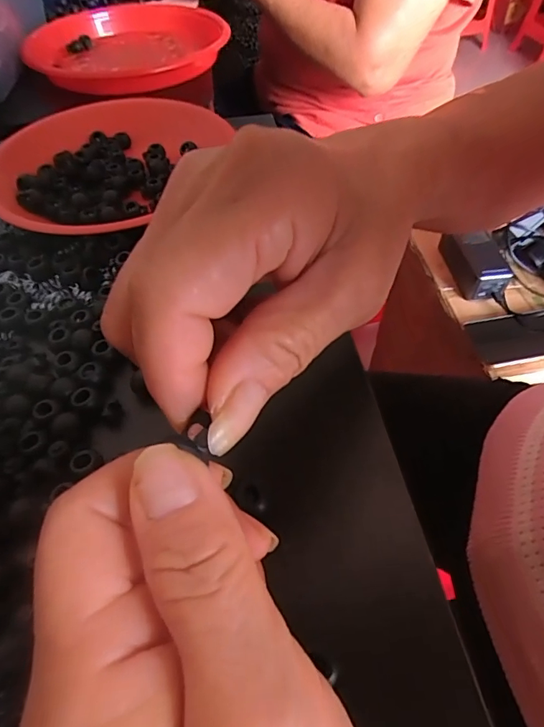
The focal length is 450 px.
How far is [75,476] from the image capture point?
0.206 m

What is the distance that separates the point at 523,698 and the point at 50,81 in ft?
2.254

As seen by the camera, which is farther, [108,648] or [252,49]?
[252,49]

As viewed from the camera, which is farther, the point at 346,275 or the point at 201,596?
the point at 346,275

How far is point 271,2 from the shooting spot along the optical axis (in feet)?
2.128

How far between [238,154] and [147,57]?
1.917ft

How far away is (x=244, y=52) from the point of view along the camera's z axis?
134.6cm

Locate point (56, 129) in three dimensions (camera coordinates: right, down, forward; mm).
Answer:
(-192, -209, 393)

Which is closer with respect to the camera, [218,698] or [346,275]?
[218,698]

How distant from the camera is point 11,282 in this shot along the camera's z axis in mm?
290

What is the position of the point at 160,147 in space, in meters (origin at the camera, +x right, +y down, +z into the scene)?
(-0.095, -0.184, 0.377)

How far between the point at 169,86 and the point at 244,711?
56.9cm

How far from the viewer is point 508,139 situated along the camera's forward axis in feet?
0.740

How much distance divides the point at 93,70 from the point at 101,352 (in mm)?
479

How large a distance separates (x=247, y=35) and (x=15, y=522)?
155.2cm

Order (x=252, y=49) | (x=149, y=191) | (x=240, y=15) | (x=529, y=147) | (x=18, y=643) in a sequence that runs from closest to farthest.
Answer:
1. (x=18, y=643)
2. (x=529, y=147)
3. (x=149, y=191)
4. (x=240, y=15)
5. (x=252, y=49)

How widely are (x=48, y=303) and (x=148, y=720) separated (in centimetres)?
24.8

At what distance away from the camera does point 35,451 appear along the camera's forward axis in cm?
21.4

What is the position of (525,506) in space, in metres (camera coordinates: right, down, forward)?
(0.158, 0.089, 0.286)

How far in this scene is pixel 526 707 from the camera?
269mm

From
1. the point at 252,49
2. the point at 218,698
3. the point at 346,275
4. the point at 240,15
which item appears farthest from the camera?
the point at 252,49

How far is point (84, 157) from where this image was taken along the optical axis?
0.370 m

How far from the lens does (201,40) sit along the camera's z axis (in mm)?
615
